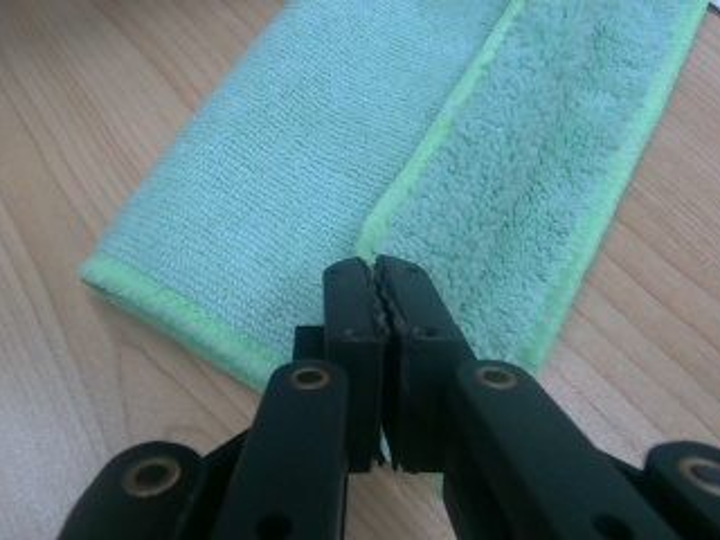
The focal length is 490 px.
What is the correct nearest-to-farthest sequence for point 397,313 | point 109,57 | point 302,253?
point 397,313, point 302,253, point 109,57

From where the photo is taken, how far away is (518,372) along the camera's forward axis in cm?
7.3

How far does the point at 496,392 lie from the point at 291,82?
0.13 m

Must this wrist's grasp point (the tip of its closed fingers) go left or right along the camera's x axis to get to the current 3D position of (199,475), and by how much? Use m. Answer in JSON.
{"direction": "left", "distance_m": 0.020}

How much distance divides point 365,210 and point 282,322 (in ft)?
0.13

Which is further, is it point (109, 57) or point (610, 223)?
point (109, 57)

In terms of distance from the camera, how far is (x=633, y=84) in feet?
0.53

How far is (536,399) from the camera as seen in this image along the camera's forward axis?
67mm

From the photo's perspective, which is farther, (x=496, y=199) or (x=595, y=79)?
(x=595, y=79)

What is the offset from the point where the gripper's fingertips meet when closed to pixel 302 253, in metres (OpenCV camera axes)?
(-0.016, -0.013, 0.014)

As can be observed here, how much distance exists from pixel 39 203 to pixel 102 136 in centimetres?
3.0

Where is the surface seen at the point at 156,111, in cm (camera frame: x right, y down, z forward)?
(-7.0, -5.5, 16.3)

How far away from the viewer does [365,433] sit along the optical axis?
0.08 metres

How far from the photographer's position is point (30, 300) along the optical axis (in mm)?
135

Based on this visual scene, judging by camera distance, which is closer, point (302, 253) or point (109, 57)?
point (302, 253)

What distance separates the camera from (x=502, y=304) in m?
0.12

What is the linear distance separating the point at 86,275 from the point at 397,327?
97 mm

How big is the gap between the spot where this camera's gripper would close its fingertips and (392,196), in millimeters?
35

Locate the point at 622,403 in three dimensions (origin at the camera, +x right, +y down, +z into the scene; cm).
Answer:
(6.5, 3.3, 12.5)

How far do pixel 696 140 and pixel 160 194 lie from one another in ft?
0.54

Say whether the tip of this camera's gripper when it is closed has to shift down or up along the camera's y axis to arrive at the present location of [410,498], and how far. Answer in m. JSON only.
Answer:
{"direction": "down", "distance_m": 0.045}

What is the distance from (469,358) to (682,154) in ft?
0.40

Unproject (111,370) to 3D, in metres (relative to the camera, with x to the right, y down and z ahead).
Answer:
(-0.067, 0.027, 0.127)

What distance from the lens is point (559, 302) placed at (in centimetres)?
13.4

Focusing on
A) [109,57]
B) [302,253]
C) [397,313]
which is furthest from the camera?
[109,57]

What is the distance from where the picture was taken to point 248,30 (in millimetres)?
180

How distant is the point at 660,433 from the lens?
12.2 centimetres
